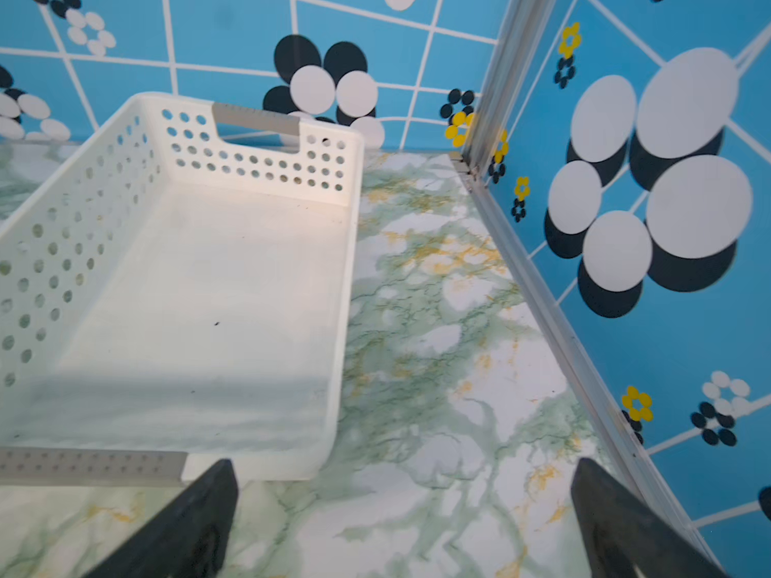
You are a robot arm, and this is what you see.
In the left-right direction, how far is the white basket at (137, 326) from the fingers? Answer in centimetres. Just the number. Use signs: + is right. -19.9
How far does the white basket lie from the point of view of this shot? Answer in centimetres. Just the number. 26.4
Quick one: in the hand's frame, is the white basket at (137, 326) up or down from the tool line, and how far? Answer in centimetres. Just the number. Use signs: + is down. 5.8
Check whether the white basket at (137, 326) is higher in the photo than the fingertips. yes
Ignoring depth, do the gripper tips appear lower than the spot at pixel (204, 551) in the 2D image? no
